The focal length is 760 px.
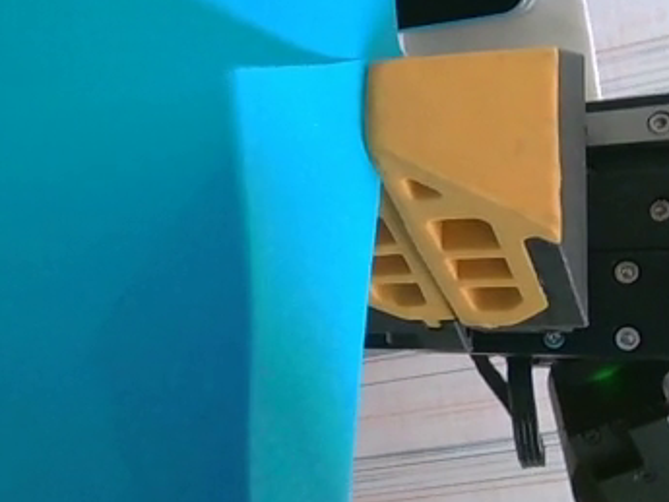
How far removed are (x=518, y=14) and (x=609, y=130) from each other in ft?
0.126

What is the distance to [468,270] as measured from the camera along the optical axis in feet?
0.470

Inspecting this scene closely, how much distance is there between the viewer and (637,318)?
0.168 m

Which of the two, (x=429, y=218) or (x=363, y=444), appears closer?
(x=429, y=218)

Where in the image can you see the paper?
(90, 194)

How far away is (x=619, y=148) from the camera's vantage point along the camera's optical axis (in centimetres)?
18.2

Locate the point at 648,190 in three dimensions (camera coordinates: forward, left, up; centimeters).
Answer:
(17.2, -7.1, 1.3)

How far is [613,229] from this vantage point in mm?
173

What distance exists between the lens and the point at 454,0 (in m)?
0.197

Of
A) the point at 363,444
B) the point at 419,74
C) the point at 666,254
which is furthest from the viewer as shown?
the point at 363,444

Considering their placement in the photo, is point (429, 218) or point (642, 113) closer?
point (429, 218)

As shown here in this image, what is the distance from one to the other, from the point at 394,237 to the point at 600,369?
0.527ft

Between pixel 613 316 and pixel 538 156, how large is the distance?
0.061 m

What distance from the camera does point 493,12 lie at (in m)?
0.195

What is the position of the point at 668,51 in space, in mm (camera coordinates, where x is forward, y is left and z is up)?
(635, -277, 165)

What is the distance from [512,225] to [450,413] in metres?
0.617

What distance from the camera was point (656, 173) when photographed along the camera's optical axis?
0.568 ft

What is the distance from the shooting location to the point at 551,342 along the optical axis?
173 millimetres
